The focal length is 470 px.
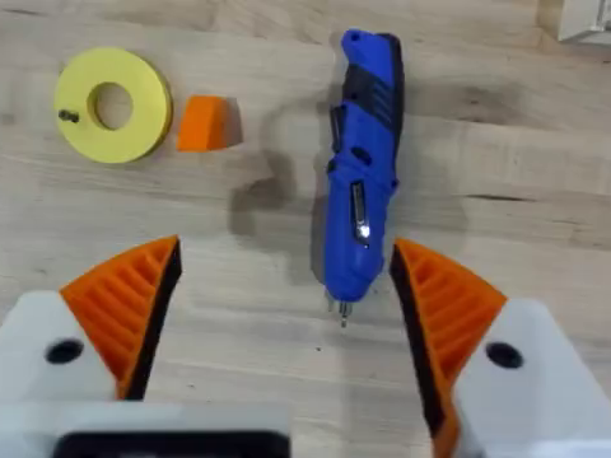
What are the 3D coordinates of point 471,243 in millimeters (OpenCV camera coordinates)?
(140, 12, 407)

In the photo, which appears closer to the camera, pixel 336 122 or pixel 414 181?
pixel 336 122

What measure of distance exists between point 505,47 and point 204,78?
0.241 m

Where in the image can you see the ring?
(112, 104)

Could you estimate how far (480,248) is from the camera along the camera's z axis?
408 millimetres

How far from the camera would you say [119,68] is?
34.8 cm

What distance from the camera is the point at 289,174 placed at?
38.8 centimetres

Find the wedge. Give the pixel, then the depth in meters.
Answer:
(200, 124), 0.303 meters

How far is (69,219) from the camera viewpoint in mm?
384

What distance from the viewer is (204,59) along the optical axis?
366 millimetres

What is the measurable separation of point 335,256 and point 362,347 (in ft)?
0.346

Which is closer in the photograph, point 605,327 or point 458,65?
point 458,65

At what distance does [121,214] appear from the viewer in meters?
0.386

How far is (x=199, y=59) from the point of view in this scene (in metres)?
0.366

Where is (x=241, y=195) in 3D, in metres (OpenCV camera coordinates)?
(-0.054, -0.028, 0.389)

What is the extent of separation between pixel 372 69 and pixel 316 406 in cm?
29.5

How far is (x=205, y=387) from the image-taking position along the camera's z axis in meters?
0.420

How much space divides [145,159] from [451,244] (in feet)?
0.877

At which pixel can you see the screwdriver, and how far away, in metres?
[362, 192], 0.349 metres

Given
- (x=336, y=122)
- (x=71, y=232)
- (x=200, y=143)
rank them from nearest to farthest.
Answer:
(x=200, y=143), (x=336, y=122), (x=71, y=232)
